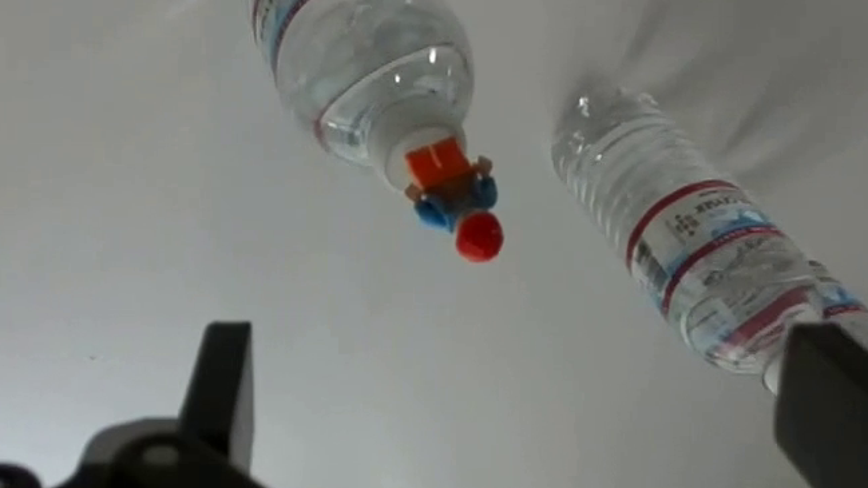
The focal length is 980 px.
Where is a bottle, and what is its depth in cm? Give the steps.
Location: (355, 24)
Opposite edges: (296, 120), (443, 2)
Size in the image = sqrt((443 - 296)**2 + (120 - 2)**2) = 189 px
True size ~ 6.4 cm
Depth = focal length * true size / size in the image = 980 * 6.4 / 189 = 33.2 cm
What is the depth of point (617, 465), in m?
0.74
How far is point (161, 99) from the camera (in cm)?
47.0
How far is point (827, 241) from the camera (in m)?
0.63
